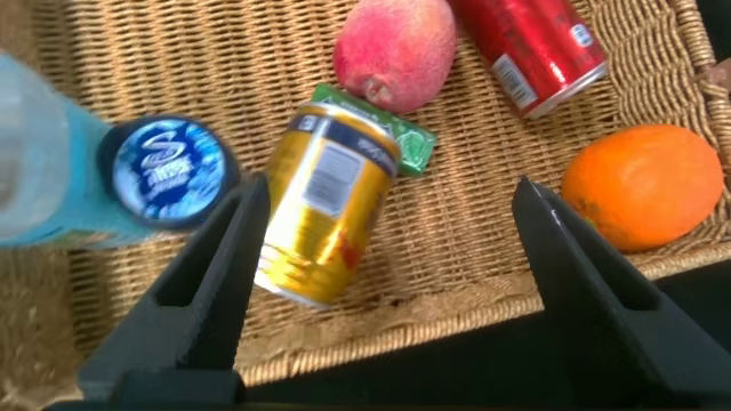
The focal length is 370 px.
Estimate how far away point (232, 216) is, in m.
0.105
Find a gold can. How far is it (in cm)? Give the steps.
Pixel: (326, 206)
Opposite edges: (279, 295), (357, 110)
Size in the image = sqrt((357 - 279)^2 + (295 - 110)^2) = 201 px
Physical size: about 9.8 cm
Depth = focal length * physical size / size in the image = 370 * 9.8 / 201 = 18.0 cm
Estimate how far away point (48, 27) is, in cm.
24.1
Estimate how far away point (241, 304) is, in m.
0.102
